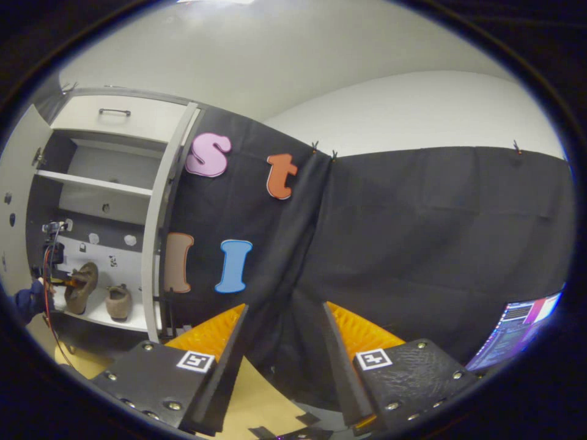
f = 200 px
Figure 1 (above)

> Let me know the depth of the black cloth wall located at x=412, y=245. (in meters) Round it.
0.64
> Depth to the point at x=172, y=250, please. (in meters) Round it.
0.68
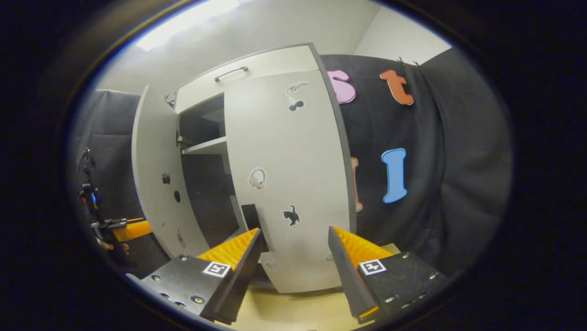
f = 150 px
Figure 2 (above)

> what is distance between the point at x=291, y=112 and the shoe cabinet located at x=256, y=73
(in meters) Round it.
0.19
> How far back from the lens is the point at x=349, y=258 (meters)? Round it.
0.08
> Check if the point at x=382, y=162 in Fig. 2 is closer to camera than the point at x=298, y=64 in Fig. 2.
No
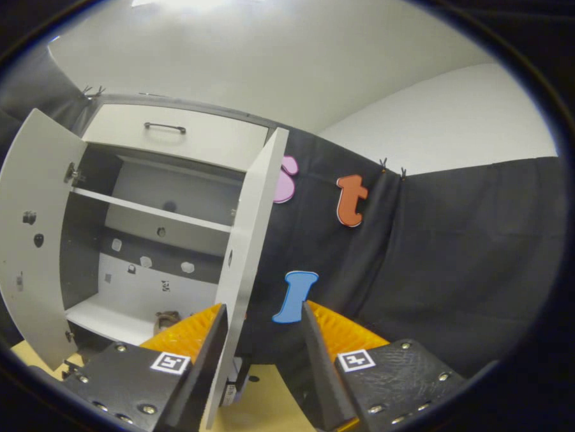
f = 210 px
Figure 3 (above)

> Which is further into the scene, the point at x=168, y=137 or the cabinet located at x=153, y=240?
cabinet located at x=153, y=240
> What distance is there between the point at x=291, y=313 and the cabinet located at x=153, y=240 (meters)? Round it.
0.65
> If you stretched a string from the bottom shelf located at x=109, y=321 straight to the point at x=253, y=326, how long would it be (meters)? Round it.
0.58
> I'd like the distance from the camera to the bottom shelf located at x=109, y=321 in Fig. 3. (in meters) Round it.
0.40
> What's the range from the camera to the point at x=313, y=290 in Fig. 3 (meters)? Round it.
0.82
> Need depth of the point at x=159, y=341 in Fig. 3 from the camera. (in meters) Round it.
0.07
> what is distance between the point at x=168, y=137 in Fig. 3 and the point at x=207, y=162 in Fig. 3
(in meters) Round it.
0.13
